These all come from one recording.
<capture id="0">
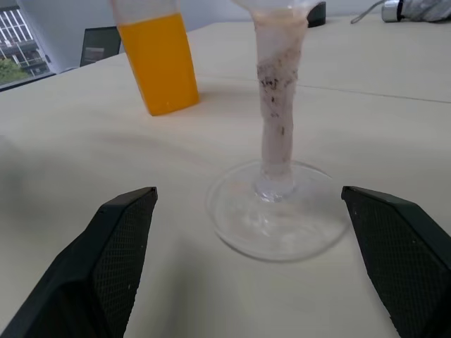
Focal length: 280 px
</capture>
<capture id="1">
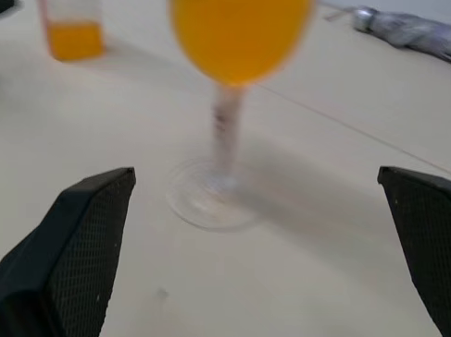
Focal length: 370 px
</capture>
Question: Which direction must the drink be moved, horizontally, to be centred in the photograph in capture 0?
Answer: Right

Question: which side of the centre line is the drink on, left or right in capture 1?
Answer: Left

